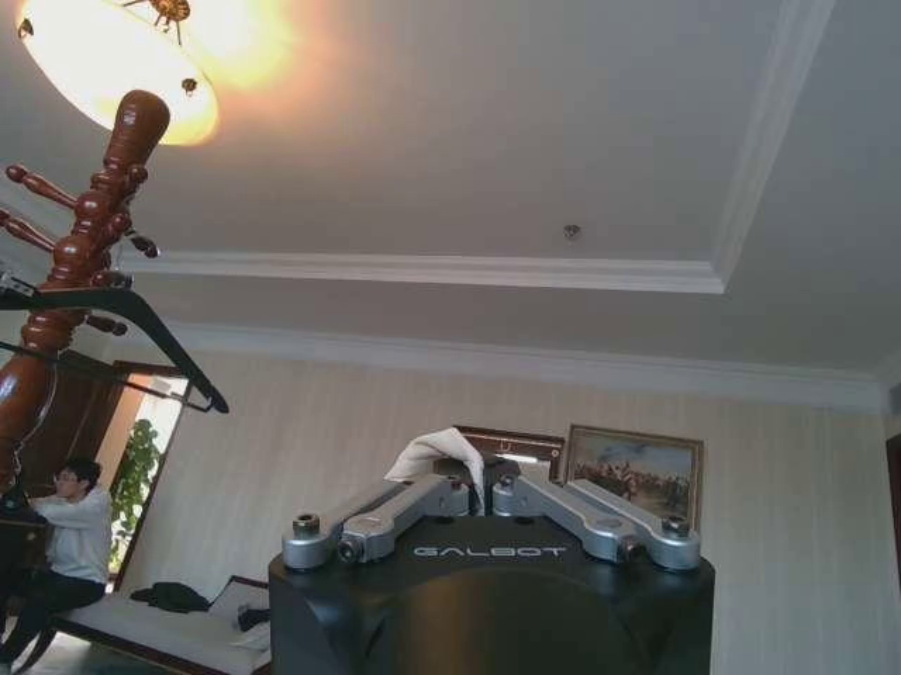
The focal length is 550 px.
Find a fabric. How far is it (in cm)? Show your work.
Location: (79, 544)
Edges: (70, 502), (86, 579)
Size in the image = sqrt((86 - 70)^2 + (579 - 502)^2) = 79 px
Physical size ≈ 49.2 cm
Distance from the camera = focal length * physical size / size in the image = 550 * 49.2 / 79 = 342.5 cm
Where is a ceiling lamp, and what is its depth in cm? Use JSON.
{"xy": [99, 49], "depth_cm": 159.7}
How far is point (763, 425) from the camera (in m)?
3.35
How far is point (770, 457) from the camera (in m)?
3.27
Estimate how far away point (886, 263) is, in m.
2.29
